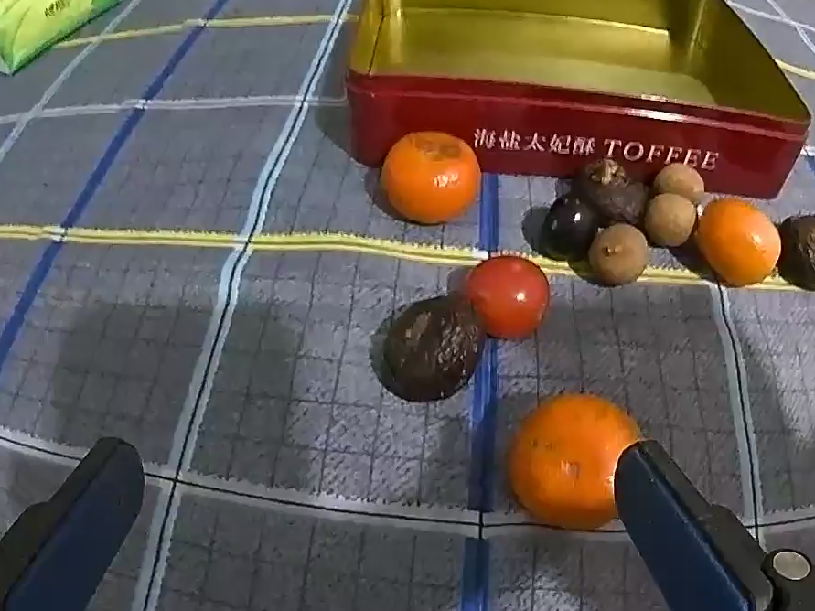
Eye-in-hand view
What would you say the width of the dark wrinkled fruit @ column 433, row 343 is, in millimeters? Approx. 33 millimeters
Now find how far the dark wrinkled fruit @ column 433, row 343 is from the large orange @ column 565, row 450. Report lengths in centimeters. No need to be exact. Approx. 6 centimeters
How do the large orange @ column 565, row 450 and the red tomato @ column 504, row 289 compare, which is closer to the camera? The large orange
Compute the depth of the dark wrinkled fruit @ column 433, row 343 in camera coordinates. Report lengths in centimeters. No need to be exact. Approx. 18 centimeters
